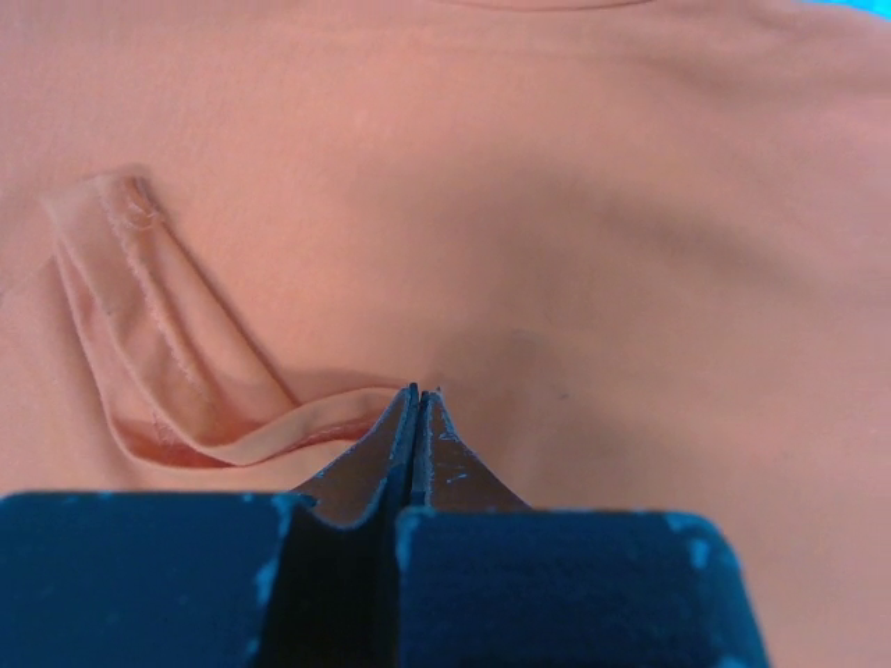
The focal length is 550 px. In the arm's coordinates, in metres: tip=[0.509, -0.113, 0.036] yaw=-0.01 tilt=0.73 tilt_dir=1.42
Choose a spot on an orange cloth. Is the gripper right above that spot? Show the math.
Orange cloth: at (602, 221)
Spot straight below the gripper: (417, 385)
Error right in the picture ≈ 0.055 m
Error up in the picture ≈ 0.050 m
Picture right, in the arm's axes = (cos(yaw), sin(yaw)) = (cos(-0.01), sin(-0.01)) = (1.000, -0.010)
Picture up, in the arm's axes = (-sin(yaw), cos(yaw)) = (0.010, 1.000)
Move = error right · picture right + error up · picture up = 0.055 · (1.000, -0.010) + 0.050 · (0.010, 1.000) = (0.056, 0.049) m
Goal = tip + move = (0.509, -0.113) + (0.056, 0.049) = (0.565, -0.064) m
Distance to move = √(0.056² + 0.049²) = 0.074 m
Lined up (within 0.02 m)? 0.074 ≥ 0.02, so no
